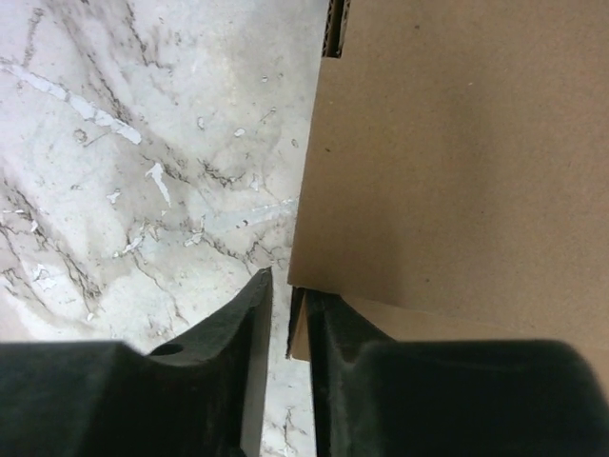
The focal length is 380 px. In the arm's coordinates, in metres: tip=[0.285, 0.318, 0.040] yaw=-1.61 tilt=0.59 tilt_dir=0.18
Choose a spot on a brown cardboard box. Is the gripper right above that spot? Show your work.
Brown cardboard box: at (453, 208)
Spot straight below the gripper: (298, 254)
Offset right in the picture ~ 0.050 m
Offset up in the picture ~ 0.039 m
Picture right, in the arm's axes = (cos(yaw), sin(yaw)) = (cos(-1.61), sin(-1.61)) = (-0.039, -0.999)
Picture up, in the arm's axes = (-sin(yaw), cos(yaw)) = (0.999, -0.039)
Move = offset right * picture right + offset up * picture up = 0.050 * (-0.039, -0.999) + 0.039 * (0.999, -0.039) = (0.037, -0.051) m
New position = tip + move = (0.285, 0.318) + (0.037, -0.051) = (0.322, 0.267) m
Distance to move = sqrt(0.037**2 + (-0.051)**2) = 0.063 m
Lined up (within 0.02 m)? 0.063 >= 0.02, so no
